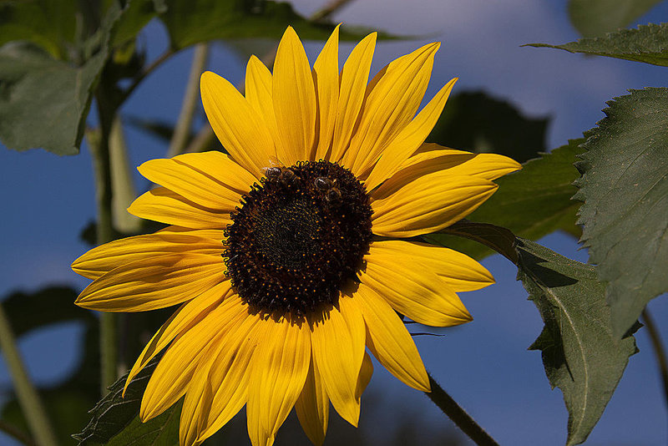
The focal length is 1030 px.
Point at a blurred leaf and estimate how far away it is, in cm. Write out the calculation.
Pixel: (529, 200)
Endpoints: (451, 247), (583, 150)
Span in the image = √((583 − 451)² + (247 − 150)²) = 164 px
Real span ≈ 5.8 cm
Distance = focal length × real span ÷ span in the image = 1030 × 5.8 ÷ 164 = 36.4 cm
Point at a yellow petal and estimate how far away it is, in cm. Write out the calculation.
Pixel: (153, 283)
Endpoints: (76, 301), (225, 268)
Span in the image = √((225 − 76)² + (301 − 268)²) = 153 px
Real span ≈ 5.1 cm
Distance = focal length × real span ÷ span in the image = 1030 × 5.1 ÷ 153 = 34.3 cm
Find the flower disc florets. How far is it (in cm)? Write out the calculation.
Pixel: (299, 238)
Endpoints: (250, 305), (347, 169)
Span in the image = √((347 − 250)² + (305 − 169)²) = 167 px
Real span ≈ 5.4 cm
Distance = focal length × real span ÷ span in the image = 1030 × 5.4 ÷ 167 = 33.3 cm
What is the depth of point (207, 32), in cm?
45.9
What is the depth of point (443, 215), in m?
0.30
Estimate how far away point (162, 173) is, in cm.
35.4
